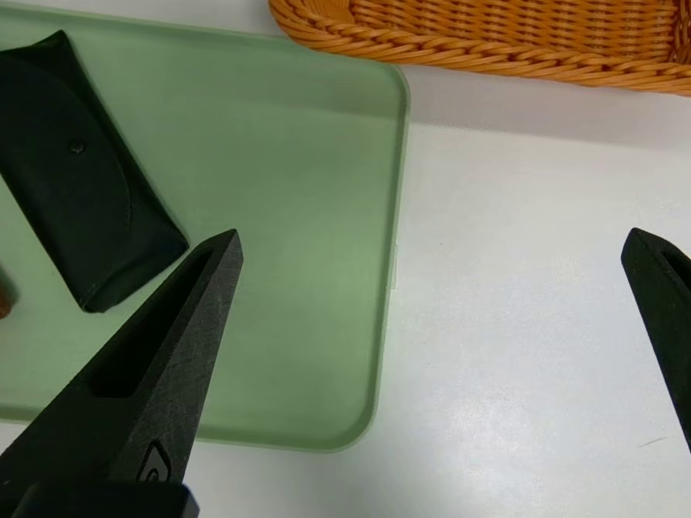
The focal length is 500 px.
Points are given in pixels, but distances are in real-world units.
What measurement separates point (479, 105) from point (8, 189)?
32.5 centimetres

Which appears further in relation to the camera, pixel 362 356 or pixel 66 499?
pixel 362 356

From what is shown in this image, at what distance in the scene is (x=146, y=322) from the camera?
0.294ft

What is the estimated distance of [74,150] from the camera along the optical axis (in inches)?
12.59

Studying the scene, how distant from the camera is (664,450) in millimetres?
334

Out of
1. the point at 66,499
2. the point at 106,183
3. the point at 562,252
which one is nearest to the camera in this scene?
the point at 66,499

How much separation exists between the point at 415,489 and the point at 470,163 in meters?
0.23

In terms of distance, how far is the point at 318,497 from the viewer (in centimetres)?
34.3

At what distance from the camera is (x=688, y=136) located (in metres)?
0.34

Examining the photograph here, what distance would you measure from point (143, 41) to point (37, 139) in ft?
0.32

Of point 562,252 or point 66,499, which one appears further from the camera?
point 562,252

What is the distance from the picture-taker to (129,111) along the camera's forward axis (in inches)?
13.89

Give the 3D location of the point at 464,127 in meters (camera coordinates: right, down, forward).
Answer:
(0.084, -0.092, 0.345)

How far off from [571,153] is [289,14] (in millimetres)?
210

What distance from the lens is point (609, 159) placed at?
1.118ft

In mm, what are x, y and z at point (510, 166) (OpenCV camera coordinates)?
(116, -65, 343)

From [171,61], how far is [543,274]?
29.5 cm

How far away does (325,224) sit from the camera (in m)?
0.35

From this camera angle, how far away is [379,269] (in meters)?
0.34

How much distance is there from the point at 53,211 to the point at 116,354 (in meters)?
0.27

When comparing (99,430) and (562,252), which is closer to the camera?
(99,430)

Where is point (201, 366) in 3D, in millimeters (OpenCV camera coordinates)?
(-27, 20, 97)

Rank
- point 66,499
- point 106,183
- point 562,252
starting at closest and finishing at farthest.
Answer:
1. point 66,499
2. point 106,183
3. point 562,252
